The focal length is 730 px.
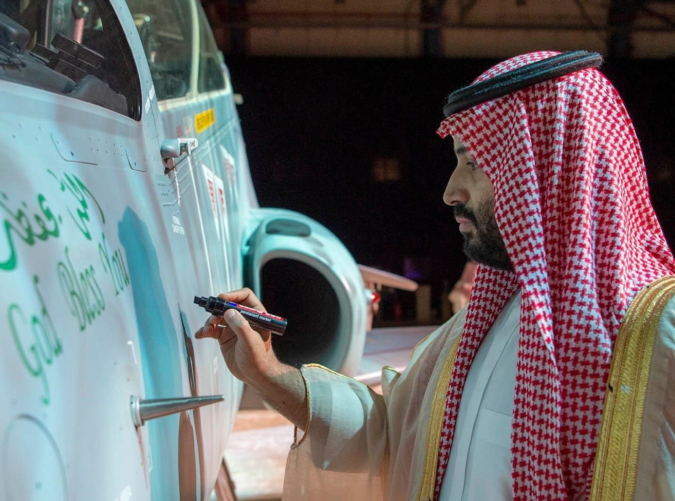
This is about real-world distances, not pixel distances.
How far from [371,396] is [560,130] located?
796 mm

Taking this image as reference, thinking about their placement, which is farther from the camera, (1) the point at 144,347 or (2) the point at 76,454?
(1) the point at 144,347

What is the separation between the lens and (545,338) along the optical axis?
4.12ft

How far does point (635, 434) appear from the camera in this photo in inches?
46.5

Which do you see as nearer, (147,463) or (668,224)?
(147,463)

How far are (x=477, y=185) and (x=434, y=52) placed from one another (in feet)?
39.5

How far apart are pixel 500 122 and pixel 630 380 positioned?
0.59 metres

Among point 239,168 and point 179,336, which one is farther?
point 239,168

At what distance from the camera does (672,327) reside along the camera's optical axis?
3.90ft

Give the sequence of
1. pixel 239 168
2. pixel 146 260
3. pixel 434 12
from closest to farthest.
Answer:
pixel 146 260
pixel 239 168
pixel 434 12

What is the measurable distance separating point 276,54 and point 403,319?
553 centimetres

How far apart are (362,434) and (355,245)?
11275mm

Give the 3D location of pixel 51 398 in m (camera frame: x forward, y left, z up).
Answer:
(0.79, 0.31, -0.16)

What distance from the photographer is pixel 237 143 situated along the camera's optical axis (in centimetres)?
440

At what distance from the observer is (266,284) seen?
148 inches

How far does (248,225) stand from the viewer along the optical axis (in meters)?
3.80

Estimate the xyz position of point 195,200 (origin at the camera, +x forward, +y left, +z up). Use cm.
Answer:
(205, 40, 14)

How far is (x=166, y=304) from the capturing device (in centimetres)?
140

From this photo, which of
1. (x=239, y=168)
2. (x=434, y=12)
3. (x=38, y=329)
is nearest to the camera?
(x=38, y=329)

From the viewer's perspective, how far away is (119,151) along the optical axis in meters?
1.36

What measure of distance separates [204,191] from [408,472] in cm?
107

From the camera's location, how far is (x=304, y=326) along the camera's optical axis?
3.63 meters

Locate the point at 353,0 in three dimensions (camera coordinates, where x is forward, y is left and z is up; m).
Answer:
(12.89, -0.28, 4.48)
